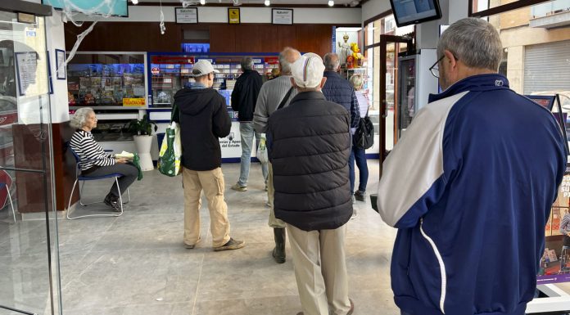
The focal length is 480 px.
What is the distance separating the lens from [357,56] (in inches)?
313

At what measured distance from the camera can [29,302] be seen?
2928mm

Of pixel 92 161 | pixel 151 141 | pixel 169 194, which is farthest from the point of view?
pixel 151 141

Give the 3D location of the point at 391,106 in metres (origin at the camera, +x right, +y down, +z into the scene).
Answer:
(1.91, -0.92, 8.74)

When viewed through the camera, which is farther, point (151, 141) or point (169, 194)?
point (151, 141)

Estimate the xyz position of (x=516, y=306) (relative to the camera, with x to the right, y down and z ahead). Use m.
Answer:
(0.73, 0.47, 1.52)

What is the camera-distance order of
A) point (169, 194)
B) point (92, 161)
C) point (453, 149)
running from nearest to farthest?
point (453, 149), point (92, 161), point (169, 194)

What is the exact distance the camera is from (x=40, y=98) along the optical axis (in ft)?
8.85

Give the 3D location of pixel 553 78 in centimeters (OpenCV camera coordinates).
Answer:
(245, -73, 443)

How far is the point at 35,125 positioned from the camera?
8.92 ft

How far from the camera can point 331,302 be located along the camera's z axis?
9.27 ft

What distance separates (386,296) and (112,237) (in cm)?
273

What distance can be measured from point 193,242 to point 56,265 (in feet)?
5.44

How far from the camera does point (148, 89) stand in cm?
867

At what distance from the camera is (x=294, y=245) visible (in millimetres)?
2660

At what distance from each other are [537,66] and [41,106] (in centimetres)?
430

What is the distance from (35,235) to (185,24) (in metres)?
7.01

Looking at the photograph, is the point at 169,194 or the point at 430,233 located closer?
the point at 430,233

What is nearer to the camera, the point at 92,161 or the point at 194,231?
the point at 194,231

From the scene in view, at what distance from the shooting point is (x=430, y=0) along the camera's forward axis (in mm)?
5387

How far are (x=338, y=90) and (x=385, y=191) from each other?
335 centimetres

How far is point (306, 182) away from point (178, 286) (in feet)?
5.21

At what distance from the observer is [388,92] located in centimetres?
845
